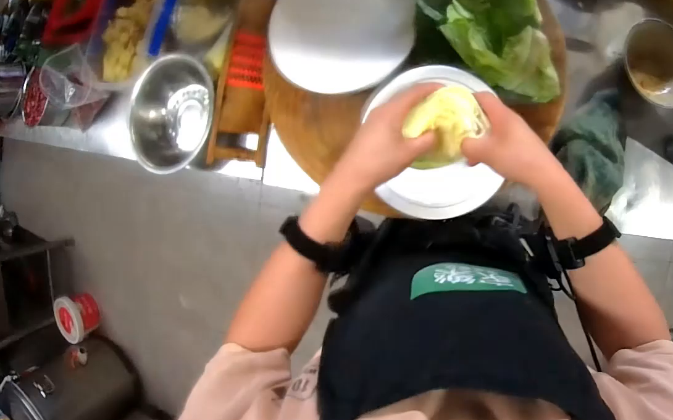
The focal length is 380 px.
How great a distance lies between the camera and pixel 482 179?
471 mm

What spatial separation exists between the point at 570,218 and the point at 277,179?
0.507 metres

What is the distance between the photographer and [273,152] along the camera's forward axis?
72.0 cm

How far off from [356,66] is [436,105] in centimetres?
17.5

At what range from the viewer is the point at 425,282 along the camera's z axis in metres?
0.366

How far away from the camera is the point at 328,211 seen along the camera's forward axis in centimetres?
36.7

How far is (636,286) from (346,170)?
0.316 m

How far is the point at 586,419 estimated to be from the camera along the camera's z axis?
18.5 centimetres

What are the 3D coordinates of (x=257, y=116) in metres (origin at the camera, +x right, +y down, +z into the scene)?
(-0.146, -0.159, 0.654)

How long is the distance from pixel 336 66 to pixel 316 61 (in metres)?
0.033

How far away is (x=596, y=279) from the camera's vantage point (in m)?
0.306

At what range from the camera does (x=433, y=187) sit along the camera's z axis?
0.484 meters

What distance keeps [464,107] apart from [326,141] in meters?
0.232

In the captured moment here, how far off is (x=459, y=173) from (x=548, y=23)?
293mm

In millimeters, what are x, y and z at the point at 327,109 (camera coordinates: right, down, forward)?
(-18, -151, 567)

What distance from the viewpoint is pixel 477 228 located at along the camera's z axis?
497 mm

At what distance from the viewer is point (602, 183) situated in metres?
0.501

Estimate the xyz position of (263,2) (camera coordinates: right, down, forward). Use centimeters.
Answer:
(-16.1, -37.0, 62.3)
